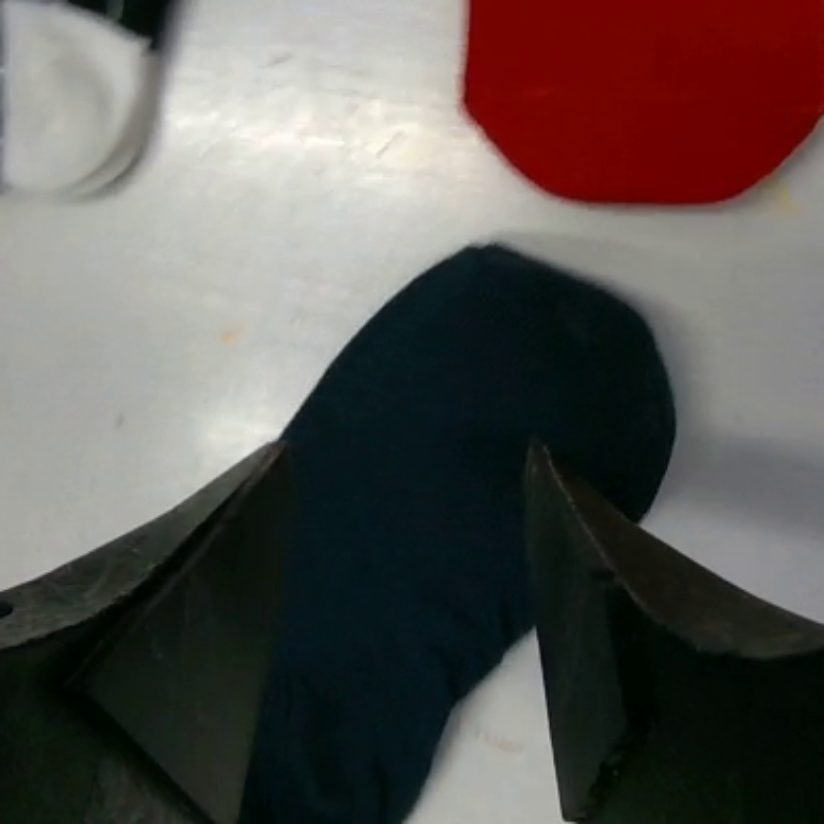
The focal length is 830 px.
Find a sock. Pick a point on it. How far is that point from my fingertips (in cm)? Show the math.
Where the fingertips would meet: at (405, 469), depth ≈ 14.9 cm
Sock: at (645, 62), depth ≈ 18.4 cm
Forward = object depth - fingertip depth = 18.4 - 14.9 = 3.5 cm
Right of the fingertips ≈ 5.2 cm
Down from the fingertips ≈ -8.6 cm
Distance = √(forward² + right² + down²) = √(3.5² + 5.2² + (-8.6)²) = 10.6 cm
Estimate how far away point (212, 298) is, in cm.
22.5
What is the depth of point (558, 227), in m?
0.201
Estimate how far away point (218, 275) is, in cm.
22.3
